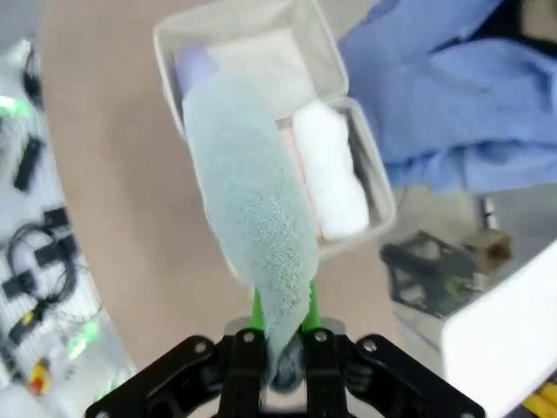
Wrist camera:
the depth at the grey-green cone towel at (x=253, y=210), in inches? 5.5
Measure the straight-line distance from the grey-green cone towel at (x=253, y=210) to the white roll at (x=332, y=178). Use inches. 14.6
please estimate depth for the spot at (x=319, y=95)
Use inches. 23.2
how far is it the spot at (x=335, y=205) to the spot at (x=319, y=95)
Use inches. 9.4
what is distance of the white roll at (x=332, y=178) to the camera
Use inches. 19.4
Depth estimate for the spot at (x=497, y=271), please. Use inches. 59.6
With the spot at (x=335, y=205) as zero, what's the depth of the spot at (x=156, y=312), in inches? 4.1
